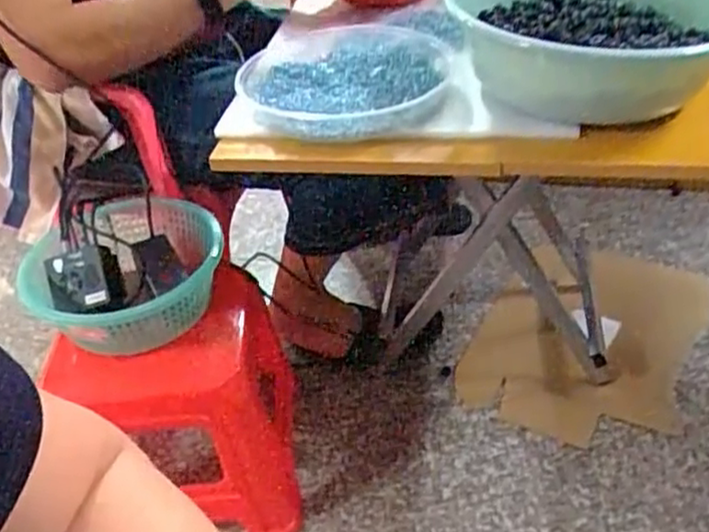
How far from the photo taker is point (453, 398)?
1.120m

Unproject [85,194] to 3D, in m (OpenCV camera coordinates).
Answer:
(-0.413, -0.109, 1.073)

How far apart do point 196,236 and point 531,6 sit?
1.705 feet

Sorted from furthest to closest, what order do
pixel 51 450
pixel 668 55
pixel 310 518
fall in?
pixel 310 518 → pixel 668 55 → pixel 51 450

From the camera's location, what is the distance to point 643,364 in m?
1.149

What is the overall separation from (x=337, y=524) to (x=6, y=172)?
661 millimetres

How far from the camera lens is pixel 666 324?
1225 millimetres

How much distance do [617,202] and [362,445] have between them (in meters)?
0.808

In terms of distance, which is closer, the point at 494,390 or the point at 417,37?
the point at 417,37

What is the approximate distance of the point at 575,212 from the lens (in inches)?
58.60

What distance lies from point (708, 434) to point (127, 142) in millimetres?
931

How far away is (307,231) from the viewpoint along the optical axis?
3.483 feet

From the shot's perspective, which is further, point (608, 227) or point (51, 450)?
point (608, 227)

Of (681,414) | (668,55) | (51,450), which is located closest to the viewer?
(51,450)

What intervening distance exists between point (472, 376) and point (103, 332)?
23.73 inches

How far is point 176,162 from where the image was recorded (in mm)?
1045

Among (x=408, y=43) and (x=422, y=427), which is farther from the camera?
(x=422, y=427)

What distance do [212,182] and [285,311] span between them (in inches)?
9.99

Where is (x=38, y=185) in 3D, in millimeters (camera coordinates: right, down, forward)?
(-444, -113, 981)

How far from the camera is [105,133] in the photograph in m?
0.970

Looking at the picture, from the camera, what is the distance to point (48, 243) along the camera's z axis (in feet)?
2.936

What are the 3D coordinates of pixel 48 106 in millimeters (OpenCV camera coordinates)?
(-412, -215, 941)

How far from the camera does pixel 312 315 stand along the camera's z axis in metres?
1.176
